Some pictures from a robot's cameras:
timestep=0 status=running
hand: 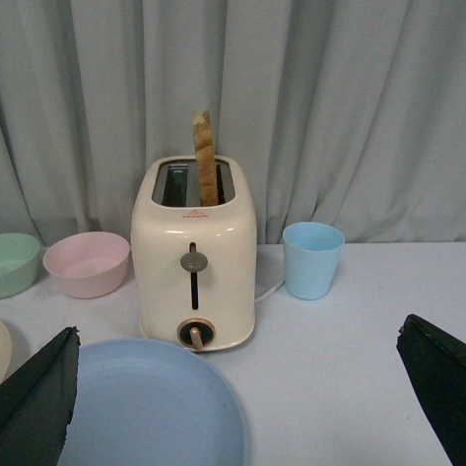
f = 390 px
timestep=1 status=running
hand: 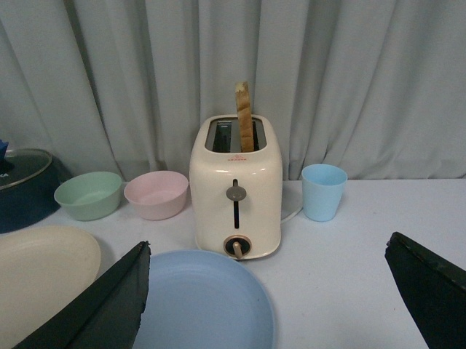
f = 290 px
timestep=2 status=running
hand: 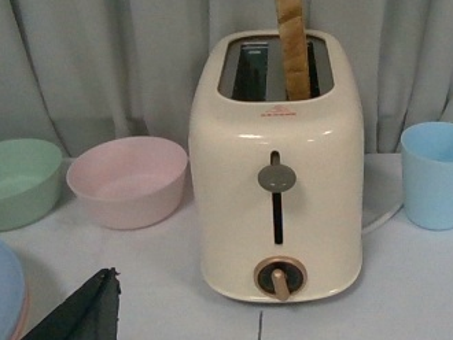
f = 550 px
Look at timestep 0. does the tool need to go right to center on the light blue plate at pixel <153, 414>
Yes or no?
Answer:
No
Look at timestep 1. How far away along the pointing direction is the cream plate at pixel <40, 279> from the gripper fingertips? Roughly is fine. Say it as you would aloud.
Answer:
Two hundred three millimetres
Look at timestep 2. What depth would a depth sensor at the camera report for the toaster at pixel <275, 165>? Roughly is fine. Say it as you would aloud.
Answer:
Three hundred fifty-one millimetres
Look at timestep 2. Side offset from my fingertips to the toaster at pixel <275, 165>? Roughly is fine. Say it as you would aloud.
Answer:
Left: nine millimetres
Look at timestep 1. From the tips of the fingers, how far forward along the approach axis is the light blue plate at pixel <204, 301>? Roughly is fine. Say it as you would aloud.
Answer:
One hundred sixty-seven millimetres
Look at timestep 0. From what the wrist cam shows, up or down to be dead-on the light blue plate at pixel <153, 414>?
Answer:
Down
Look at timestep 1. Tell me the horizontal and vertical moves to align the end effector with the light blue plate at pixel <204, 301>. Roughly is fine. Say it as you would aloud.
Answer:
Left: forty-five millimetres and down: two hundred fifty-five millimetres
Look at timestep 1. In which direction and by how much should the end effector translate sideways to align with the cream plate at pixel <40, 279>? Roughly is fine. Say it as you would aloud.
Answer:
Left: two hundred eighty-two millimetres
